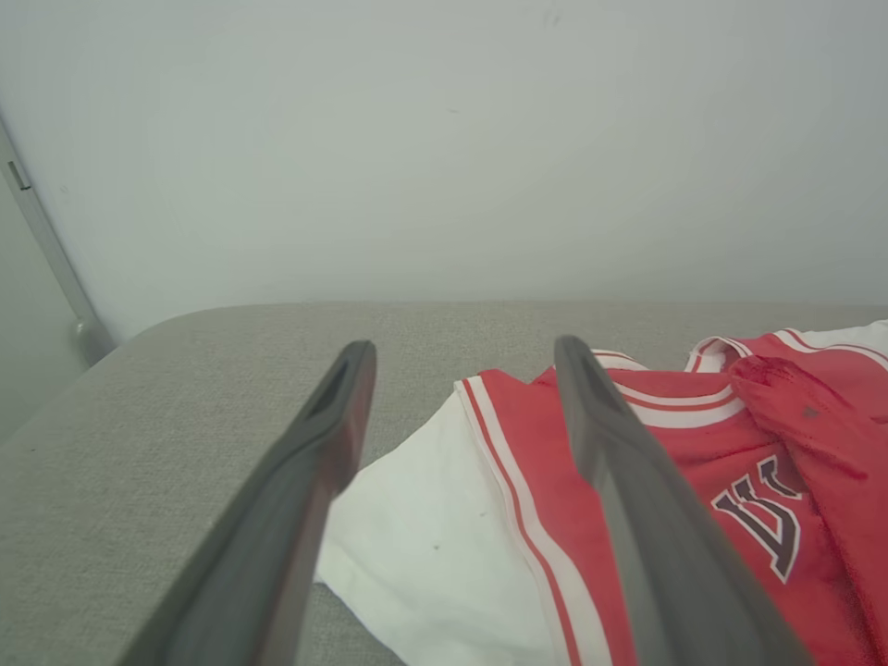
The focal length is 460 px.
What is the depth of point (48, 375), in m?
0.576
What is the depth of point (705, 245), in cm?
59.7
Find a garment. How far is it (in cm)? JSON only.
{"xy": [466, 553], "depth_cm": 21.4}
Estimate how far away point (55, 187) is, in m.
0.555
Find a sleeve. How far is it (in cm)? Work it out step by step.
Location: (421, 562)
Edges: (337, 594), (506, 528)
Size in pixels = √((506 - 337)² + (594 - 528)²) = 181 px
True size ≈ 8.2 cm
Distance from the camera = focal length × true size / size in pixels = 460 × 8.2 / 181 = 20.8 cm
